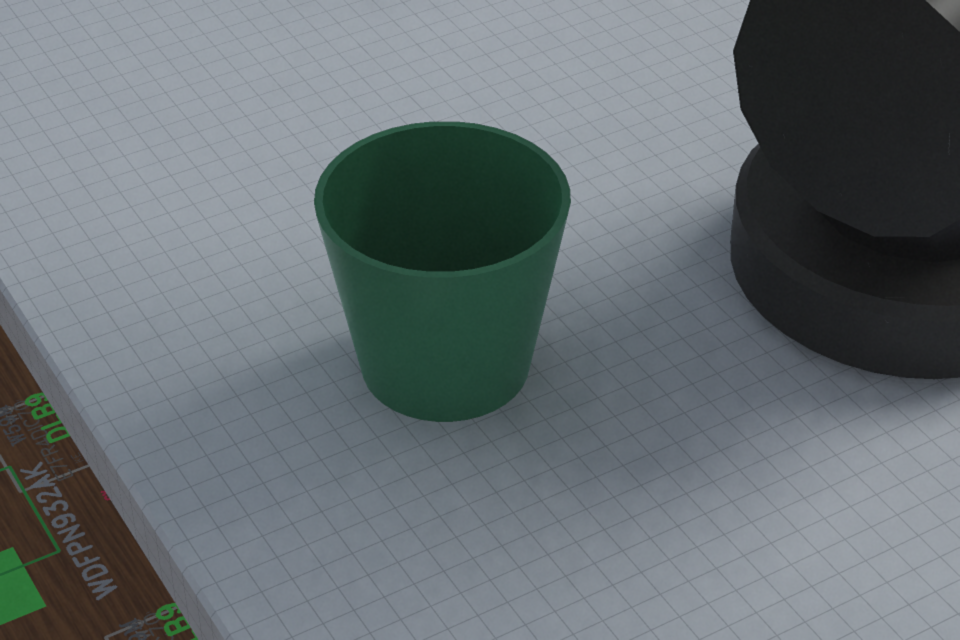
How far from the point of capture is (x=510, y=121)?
0.877m

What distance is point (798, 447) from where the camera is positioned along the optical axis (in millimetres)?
728

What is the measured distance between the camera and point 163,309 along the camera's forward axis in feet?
2.576

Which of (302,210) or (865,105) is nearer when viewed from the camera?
(865,105)

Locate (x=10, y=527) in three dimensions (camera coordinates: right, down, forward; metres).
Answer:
(-0.407, 0.180, 1.805)

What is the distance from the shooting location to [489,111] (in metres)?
0.883

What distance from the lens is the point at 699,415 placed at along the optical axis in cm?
74.1

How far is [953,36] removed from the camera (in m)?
0.661

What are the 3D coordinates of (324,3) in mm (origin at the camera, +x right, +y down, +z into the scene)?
(-71, -144, 947)

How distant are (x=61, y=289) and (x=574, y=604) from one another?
248 mm

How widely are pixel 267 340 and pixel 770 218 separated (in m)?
0.192

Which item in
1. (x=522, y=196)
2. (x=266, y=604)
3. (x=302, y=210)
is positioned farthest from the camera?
(x=302, y=210)

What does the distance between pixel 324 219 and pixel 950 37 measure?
0.700 feet

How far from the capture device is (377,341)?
2.347ft

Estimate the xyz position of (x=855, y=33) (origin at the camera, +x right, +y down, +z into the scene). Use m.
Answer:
(0.124, -0.095, 0.687)

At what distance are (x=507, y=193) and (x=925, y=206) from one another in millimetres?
147

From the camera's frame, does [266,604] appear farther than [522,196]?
No

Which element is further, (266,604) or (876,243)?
(876,243)

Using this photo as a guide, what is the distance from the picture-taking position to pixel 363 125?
87.5cm

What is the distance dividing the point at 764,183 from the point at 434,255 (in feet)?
0.422

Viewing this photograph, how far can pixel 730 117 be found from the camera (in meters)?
0.879

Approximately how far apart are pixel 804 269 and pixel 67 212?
294 millimetres

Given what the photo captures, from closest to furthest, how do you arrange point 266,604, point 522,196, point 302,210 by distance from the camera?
point 266,604, point 522,196, point 302,210
